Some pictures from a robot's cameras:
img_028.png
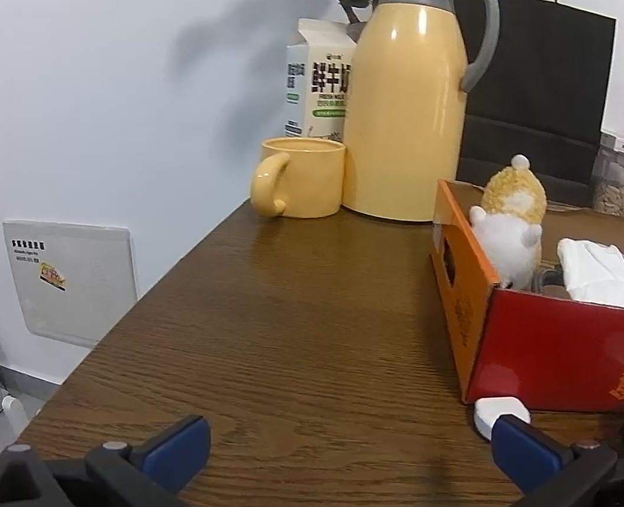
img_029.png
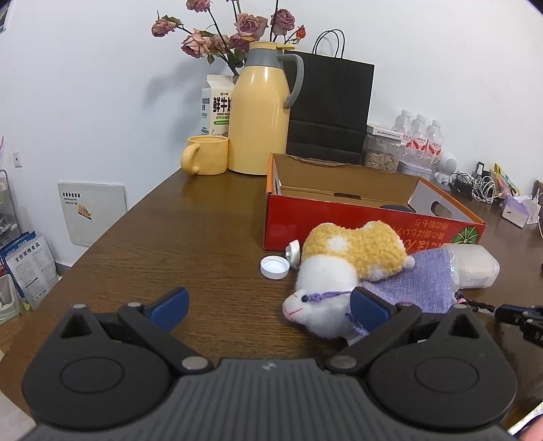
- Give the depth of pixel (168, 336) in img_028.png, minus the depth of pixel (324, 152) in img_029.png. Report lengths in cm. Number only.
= -40
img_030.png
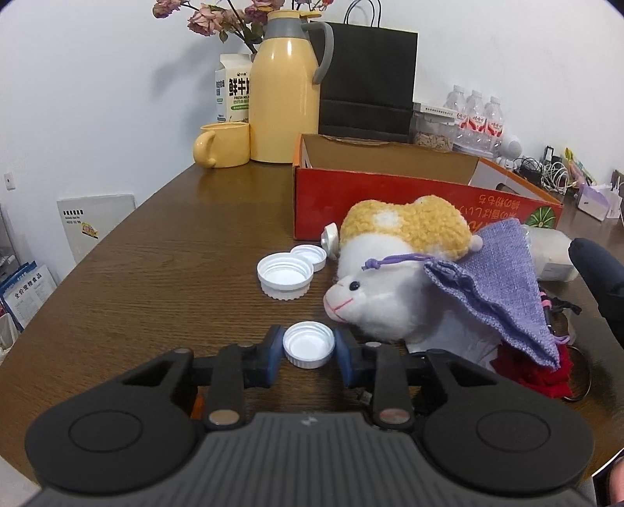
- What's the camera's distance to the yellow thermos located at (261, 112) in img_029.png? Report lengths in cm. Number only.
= 50
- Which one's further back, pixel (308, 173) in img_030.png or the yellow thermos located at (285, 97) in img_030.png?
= yellow thermos located at (285, 97) in img_030.png
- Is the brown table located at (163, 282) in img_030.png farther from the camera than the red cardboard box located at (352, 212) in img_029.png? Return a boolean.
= false
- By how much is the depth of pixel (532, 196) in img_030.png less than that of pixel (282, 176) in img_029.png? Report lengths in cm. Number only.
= 17
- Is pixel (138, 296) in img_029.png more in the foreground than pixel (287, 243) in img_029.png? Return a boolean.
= true
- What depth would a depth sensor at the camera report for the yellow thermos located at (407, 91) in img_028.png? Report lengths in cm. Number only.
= 44
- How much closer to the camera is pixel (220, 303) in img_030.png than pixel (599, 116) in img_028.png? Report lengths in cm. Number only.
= 31
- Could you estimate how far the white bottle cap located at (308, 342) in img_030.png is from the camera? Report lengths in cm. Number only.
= 16
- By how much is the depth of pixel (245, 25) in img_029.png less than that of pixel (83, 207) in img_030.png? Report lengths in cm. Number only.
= 39
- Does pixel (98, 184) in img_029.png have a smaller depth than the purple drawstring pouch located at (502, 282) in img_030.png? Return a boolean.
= false
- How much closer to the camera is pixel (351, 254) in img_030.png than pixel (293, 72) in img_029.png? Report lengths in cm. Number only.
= 40
